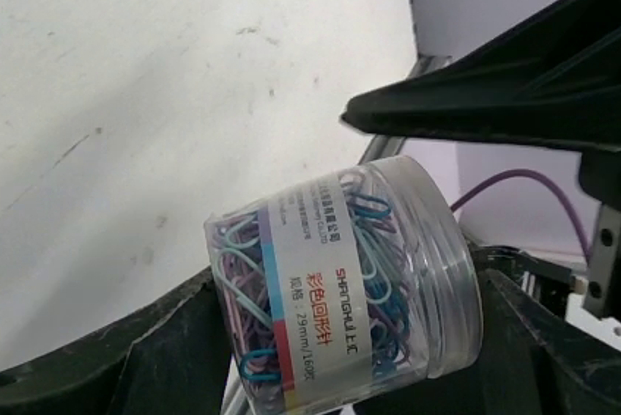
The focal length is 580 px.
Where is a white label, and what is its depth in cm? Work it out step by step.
Location: (308, 239)
Edge pixels: (299, 186), (333, 397)
Apparent size = sqrt((333 - 299)^2 + (397 - 186)^2) = 214 px
Real size: about 4.9 cm
Depth = focal length * real size / apparent size = 580 * 4.9 / 214 = 13.3 cm
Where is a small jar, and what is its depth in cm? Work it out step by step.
Location: (347, 283)
Edge pixels: (227, 325), (467, 248)
Apparent size = sqrt((467 - 227)^2 + (325 - 248)^2) = 252 px
Real size: about 5.5 cm
Depth = focal length * real size / apparent size = 580 * 5.5 / 252 = 12.7 cm
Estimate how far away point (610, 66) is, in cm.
13.2
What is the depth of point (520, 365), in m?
0.101
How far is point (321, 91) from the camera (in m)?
0.355
